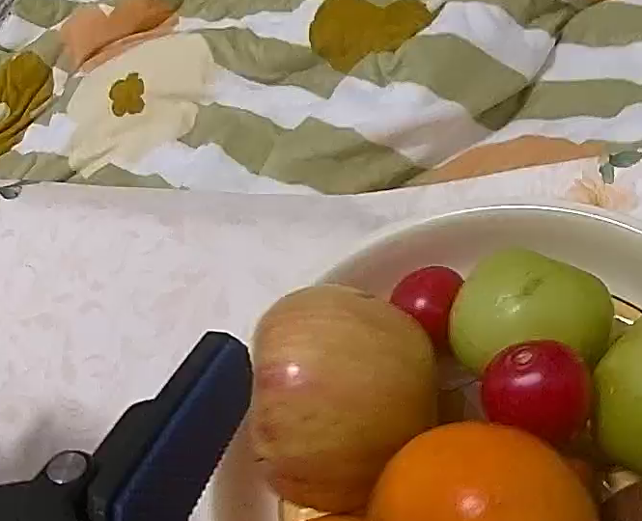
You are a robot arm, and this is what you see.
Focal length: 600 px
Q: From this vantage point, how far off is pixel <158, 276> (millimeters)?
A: Approximately 324 millimeters
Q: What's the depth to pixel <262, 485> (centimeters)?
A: Approximately 21.3 centimeters
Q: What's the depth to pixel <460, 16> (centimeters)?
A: Approximately 55.1 centimeters
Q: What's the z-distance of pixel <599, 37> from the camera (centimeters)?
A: Approximately 55.5 centimeters
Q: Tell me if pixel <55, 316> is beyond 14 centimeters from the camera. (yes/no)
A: Yes
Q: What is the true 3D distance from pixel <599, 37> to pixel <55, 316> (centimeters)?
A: Approximately 57.9 centimeters
